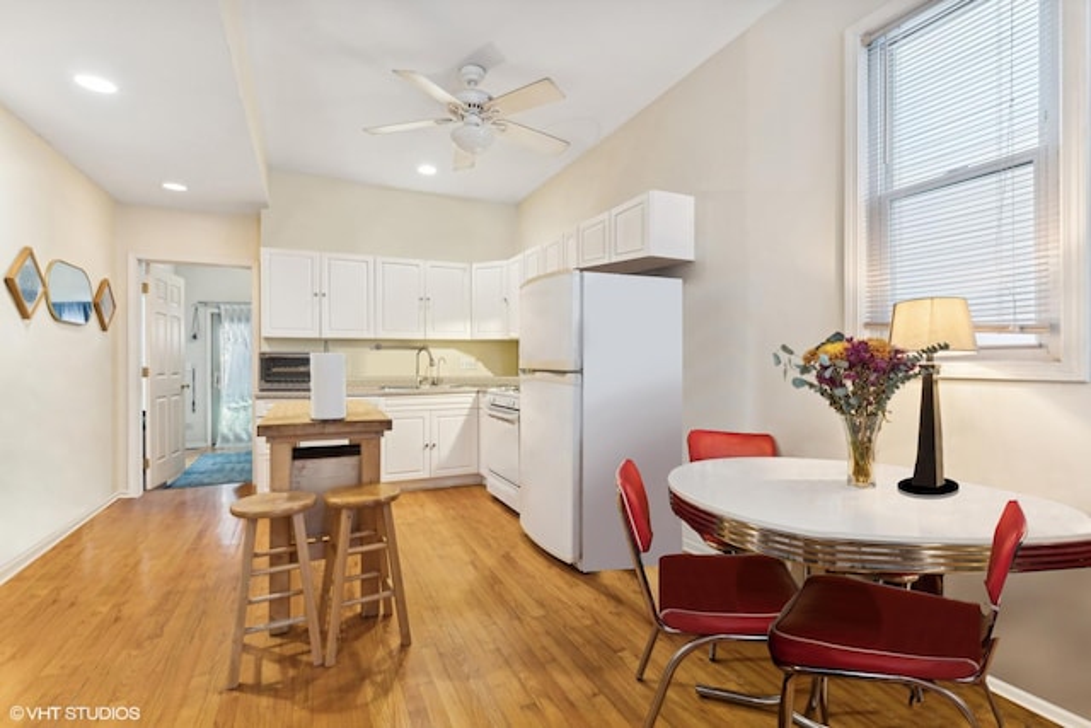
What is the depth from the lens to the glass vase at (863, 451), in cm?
176.8
